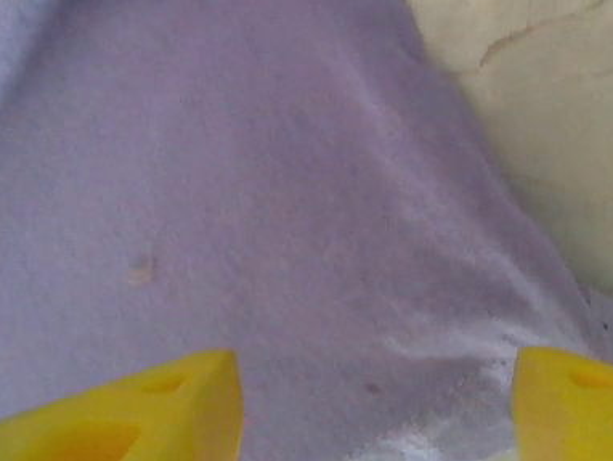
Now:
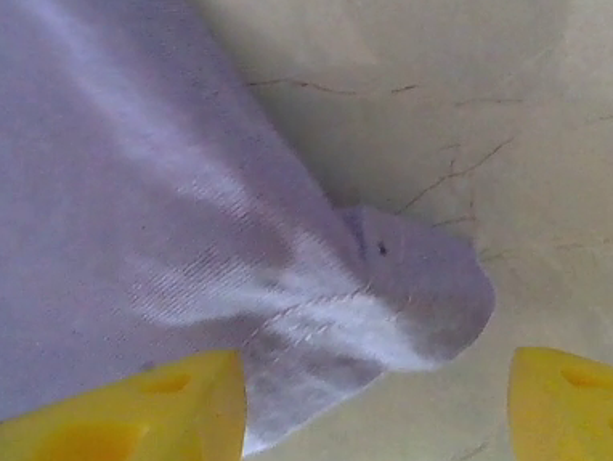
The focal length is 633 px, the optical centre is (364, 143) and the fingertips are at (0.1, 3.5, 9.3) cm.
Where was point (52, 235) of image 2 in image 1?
[319, 268]
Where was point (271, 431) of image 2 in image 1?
[457, 460]
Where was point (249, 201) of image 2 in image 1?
[510, 271]
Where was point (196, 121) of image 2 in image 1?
[482, 204]
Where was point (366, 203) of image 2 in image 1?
[592, 287]
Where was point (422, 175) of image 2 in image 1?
out of view
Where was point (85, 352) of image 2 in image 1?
[323, 365]
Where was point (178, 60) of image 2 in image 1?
[466, 152]
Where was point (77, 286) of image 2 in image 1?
[331, 312]
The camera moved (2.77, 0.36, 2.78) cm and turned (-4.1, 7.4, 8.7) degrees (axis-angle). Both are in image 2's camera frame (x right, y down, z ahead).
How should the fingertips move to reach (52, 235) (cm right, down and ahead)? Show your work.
In image 1: (319, 268)
Lens distortion: small
With the camera's turn undone = (319, 268) rotated by (4.1, -7.4, -8.7) degrees = (253, 235)
Shift in x = 253 - 52 = 201 px
Pixels from centre = 253 - 364 = -111 px
Depth = (focal length * move right - pixels from centre * move ahead) / shift = (633 * 2.77 - (-111) * 2.78) / 201 = (1753.41 - (-308.58)) / 201 = 2061.99 / 201 = 10.3 cm
Right of the camera = (x - centre x) * depth / focal length = (52 - 364) * 10.3 / 633 = -5.1 cm
Down from the camera = (y - centre y) * depth / focal length = (235 - 143) * 10.3 / 633 = 1.5 cm
From the fingertips = (right, down, depth) - fingertips = (-5.1, 1.5, 10.3) - (0.1, 3.5, 9.3) = (-5.2, -2.0, 1.0) cm
Is that point where the fingertips would close? no
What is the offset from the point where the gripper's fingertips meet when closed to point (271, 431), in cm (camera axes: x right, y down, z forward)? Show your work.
In image 1: (457, 460)
Lens distortion: small
With the camera's turn undone = (457, 460) rotated by (4.1, -7.4, -8.7) degrees = (414, 391)
Shift in x = 414 - 271 = 143 px
Pixels from centre = 414 - 364 = 50 px
Depth = (focal length * move right - pixels from centre * move ahead) / shift = (633 * 2.77 - 50 * 2.78) / 143 = (1753.41 - 139) / 143 = 1614.41 / 143 = 11.3 cm
Right of the camera = (x - centre x) * depth / focal length = (271 - 364) * 11.3 / 633 = -1.7 cm
Down from the camera = (y - centre y) * depth / focal length = (431 - 143) * 11.3 / 633 = 5.1 cm
From the fingertips = (right, down, depth) - fingertips = (-1.7, 5.1, 11.3) - (0.1, 3.5, 9.3) = (-1.8, 1.6, 2.0) cm
Is that point where the fingertips would close? no
